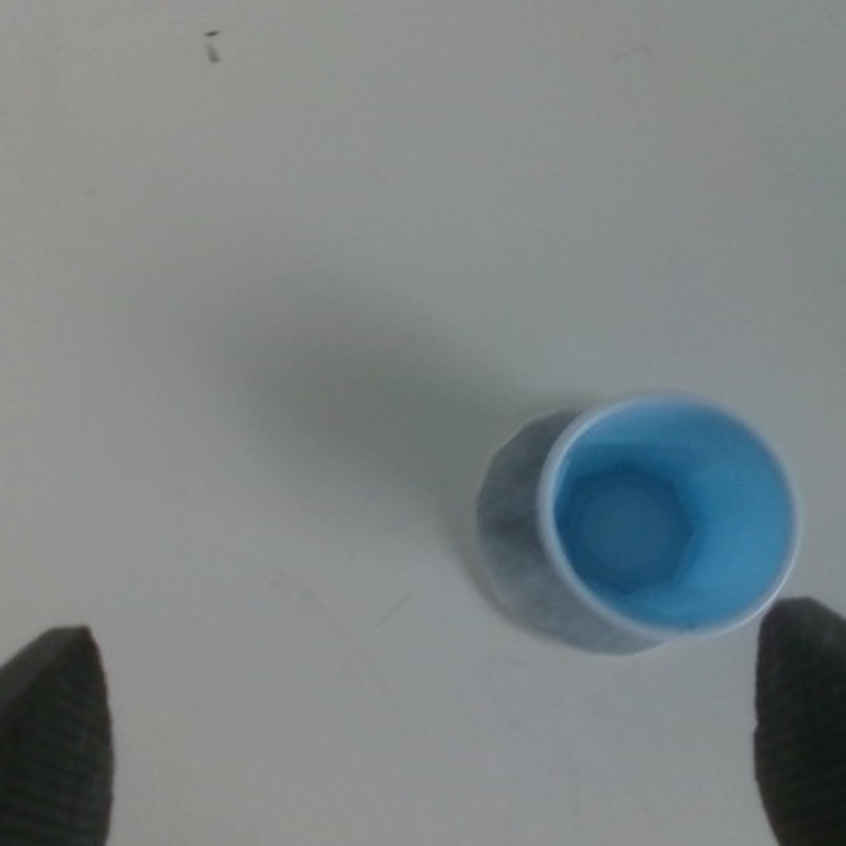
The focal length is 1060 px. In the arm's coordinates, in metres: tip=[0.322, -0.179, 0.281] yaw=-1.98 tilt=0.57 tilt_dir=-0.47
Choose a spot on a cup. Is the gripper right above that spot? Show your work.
Cup: pixel (635, 504)
Going straight down, the gripper lands at: (404, 665)
Offset right in the picture: about 0.082 m
Offset up in the picture: about 0.053 m
Picture right, in the arm's axes = (cos(yaw), sin(yaw)) = (cos(-1.98), sin(-1.98)) = (-0.398, -0.917)
Picture up, in the arm's axes = (-sin(yaw), cos(yaw)) = (0.917, -0.398)
Move = offset right * picture right + offset up * picture up = 0.082 * (-0.398, -0.917) + 0.053 * (0.917, -0.398) = (0.016, -0.096) m
Target = tip + move = (0.322, -0.179) + (0.016, -0.096) = (0.338, -0.275) m
Distance to move = sqrt(0.016^2 + (-0.096)^2) = 0.097 m
Lined up (within 0.02 m)? 0.097 >= 0.02, so no
